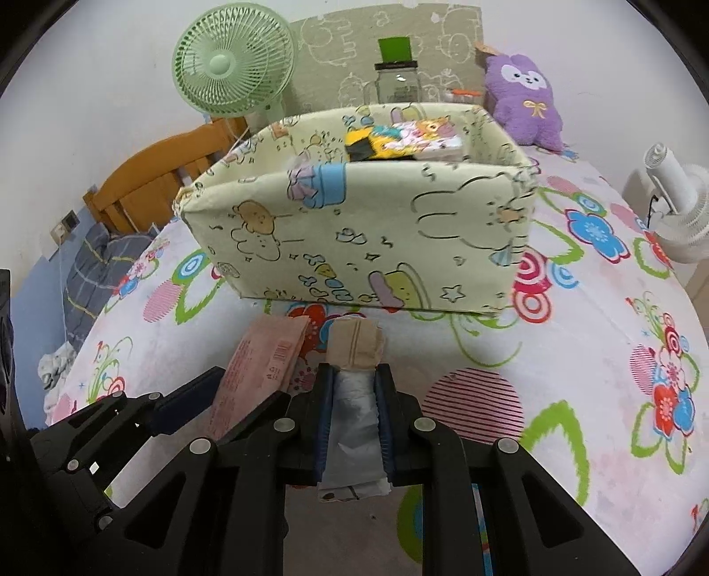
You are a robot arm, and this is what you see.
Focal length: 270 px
From pixel (277, 184), how far is pixel (254, 457)?
a. 21.1 cm
b. 10.8 cm
b
Which sits in front relative to the camera, pixel (509, 409) or pixel (254, 457)?
a. pixel (509, 409)
b. pixel (254, 457)
b
How much distance separates the camera from pixel (144, 457)?
a. 13.0 cm
b. 7.3 cm
a
quick check: pixel (494, 460) or pixel (277, 184) closer to cam?
a. pixel (494, 460)
b. pixel (277, 184)
a
What's the additional depth of pixel (213, 143) compared with pixel (334, 344)?
a. 21.2 cm
b. 41.8 cm
b
